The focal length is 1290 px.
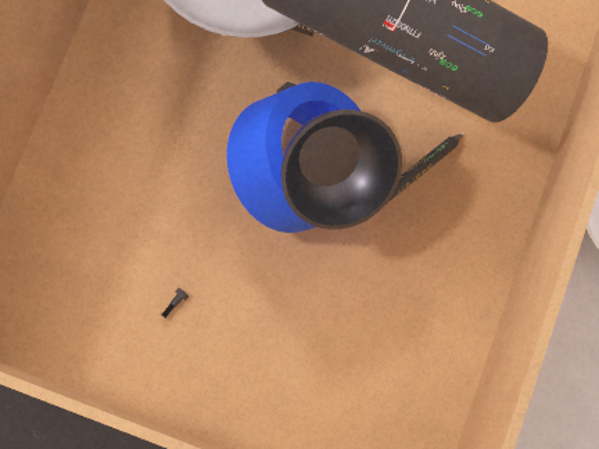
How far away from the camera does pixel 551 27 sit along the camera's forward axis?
1.01 metres

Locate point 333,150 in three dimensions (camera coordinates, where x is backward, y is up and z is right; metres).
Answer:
(-0.906, 0.052, 0.024)

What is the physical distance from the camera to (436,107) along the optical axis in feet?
3.29

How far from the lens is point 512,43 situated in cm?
87.5

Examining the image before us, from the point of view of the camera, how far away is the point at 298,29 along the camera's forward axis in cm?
100.7

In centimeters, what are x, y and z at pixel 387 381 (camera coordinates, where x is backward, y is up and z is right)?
(-96.7, -11.7, 6.6)

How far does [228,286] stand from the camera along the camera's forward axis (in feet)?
3.21

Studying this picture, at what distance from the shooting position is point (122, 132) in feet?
3.28

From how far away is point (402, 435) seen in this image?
96.1 cm

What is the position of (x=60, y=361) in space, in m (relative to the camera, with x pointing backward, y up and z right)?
(-0.970, -0.102, -0.179)

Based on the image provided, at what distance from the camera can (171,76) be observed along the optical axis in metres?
1.01

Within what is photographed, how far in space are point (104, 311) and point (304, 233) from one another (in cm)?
16.2

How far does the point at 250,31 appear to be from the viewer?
905mm
